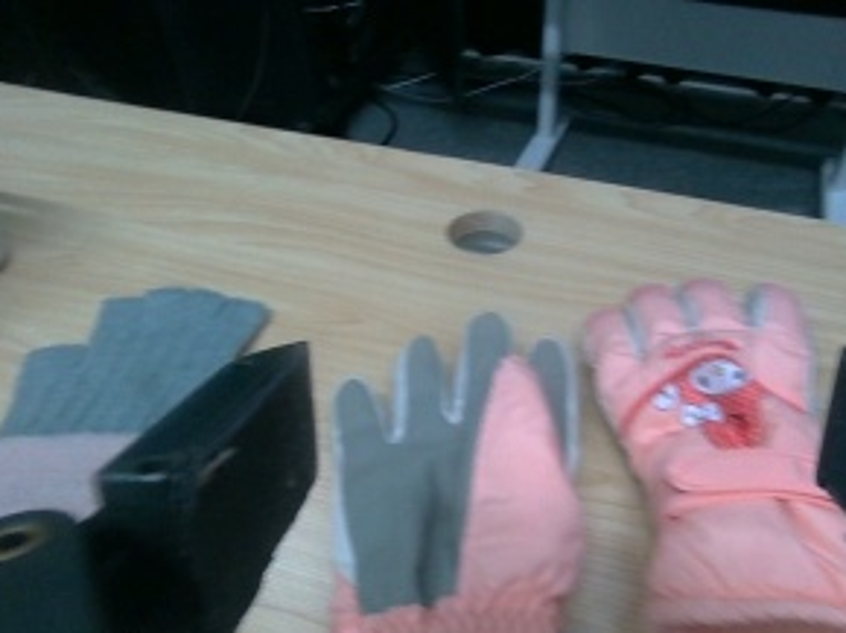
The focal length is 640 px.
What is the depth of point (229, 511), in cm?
7.0
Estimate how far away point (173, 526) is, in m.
0.062
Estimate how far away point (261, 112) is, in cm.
150.1
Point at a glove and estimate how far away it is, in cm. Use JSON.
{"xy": [459, 523], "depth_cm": 22.8}
